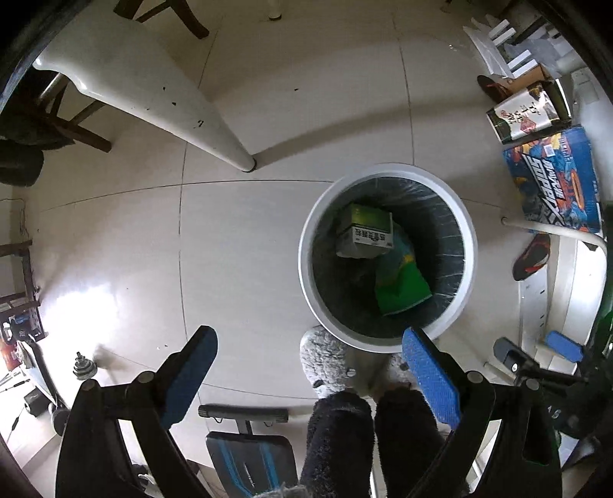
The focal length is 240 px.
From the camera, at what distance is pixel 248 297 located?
1.849ft

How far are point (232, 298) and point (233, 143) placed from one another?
371 mm

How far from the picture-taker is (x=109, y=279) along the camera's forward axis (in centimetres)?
58.1

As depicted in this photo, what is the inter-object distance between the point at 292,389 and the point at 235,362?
0.586 feet

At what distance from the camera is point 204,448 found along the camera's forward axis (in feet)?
2.11

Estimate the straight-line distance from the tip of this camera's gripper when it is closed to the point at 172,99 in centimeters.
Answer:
25.0

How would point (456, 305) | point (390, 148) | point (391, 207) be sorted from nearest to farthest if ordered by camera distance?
point (456, 305) → point (391, 207) → point (390, 148)

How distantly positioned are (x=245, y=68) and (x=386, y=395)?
956mm

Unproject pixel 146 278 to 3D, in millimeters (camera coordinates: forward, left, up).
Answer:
(572, 481, -54)

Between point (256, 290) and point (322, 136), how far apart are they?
0.41 meters

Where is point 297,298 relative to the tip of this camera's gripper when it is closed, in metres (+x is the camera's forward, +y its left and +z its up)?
(0.428, 0.024, -0.056)

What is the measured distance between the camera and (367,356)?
21.79 inches

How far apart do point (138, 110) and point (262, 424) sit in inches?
32.49

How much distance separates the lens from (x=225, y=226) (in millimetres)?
545

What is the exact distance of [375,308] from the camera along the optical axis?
378 millimetres

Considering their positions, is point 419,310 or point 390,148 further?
point 390,148

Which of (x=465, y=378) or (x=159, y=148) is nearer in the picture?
(x=465, y=378)

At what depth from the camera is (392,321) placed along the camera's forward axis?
33.9cm

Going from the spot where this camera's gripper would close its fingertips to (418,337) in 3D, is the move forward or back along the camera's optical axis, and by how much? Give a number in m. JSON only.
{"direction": "back", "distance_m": 0.024}

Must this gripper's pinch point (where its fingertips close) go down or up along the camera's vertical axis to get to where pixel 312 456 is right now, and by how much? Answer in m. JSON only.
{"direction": "down", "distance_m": 0.322}

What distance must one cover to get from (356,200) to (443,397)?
13.85 inches

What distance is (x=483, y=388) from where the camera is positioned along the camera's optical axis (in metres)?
0.06

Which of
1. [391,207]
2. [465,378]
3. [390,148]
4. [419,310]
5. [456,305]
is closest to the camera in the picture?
[465,378]

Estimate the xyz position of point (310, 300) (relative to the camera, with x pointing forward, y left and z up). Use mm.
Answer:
(292, -4, -50)

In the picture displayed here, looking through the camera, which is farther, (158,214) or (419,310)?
(158,214)

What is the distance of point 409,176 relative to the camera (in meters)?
0.27

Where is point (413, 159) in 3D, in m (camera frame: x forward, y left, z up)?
(0.505, -0.267, 0.253)
